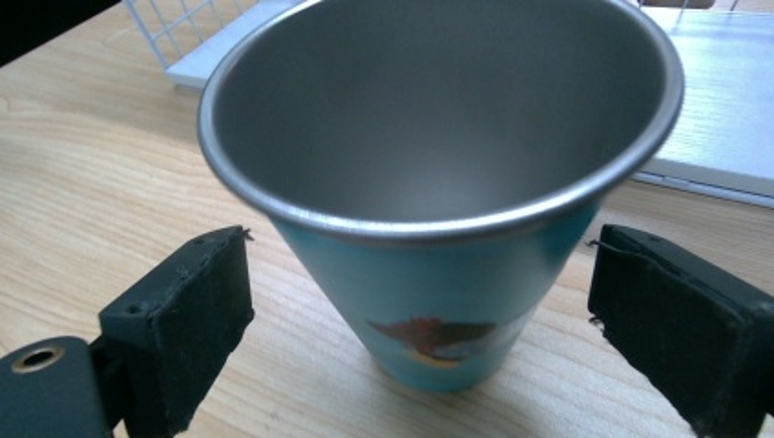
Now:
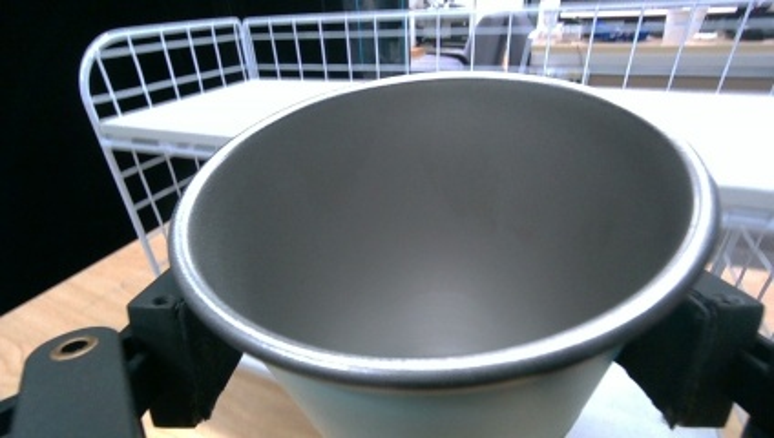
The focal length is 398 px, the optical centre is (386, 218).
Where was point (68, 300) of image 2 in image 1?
[47, 60]
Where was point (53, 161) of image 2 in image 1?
out of view
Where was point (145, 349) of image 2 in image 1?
on the gripper
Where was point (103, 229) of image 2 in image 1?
hidden
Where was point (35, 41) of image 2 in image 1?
out of view
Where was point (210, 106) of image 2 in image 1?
out of view
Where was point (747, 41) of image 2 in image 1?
out of view
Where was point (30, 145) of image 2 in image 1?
out of view
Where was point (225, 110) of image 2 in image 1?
out of view
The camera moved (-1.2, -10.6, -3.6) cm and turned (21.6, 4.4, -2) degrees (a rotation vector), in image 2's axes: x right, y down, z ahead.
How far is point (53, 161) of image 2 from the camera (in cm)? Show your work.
Match in image 1: out of view, so can't triangulate
Depth ≈ 66.3 cm
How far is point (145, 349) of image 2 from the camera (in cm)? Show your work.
Match in image 1: it moves with the camera, so can't triangulate
Depth ≈ 7.2 cm
